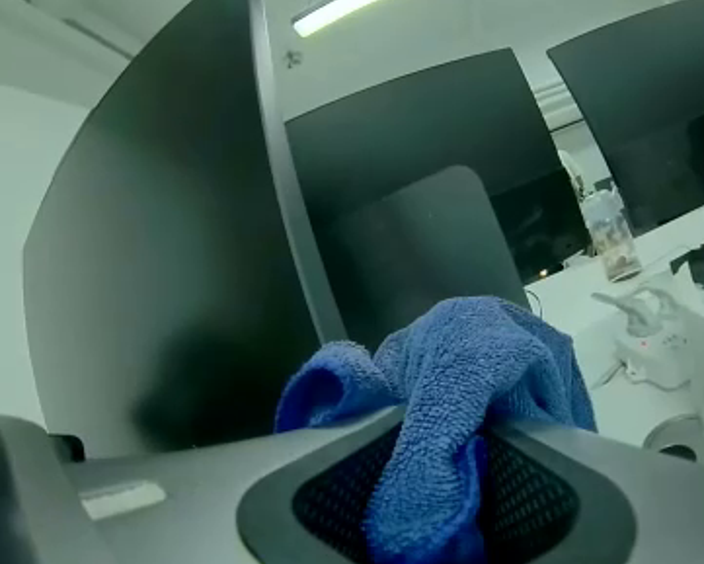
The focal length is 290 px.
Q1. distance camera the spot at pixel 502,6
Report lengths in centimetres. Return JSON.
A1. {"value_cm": 205.8}

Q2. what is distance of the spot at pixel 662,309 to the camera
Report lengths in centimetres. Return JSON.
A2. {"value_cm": 18.7}

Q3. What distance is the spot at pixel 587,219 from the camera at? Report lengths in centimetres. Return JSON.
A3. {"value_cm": 43.3}

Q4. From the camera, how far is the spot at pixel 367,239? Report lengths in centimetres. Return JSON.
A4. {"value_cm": 26.9}

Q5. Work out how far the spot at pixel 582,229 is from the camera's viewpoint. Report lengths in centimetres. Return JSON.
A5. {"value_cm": 35.8}

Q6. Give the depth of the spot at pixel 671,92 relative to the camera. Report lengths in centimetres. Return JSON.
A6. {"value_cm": 23.8}

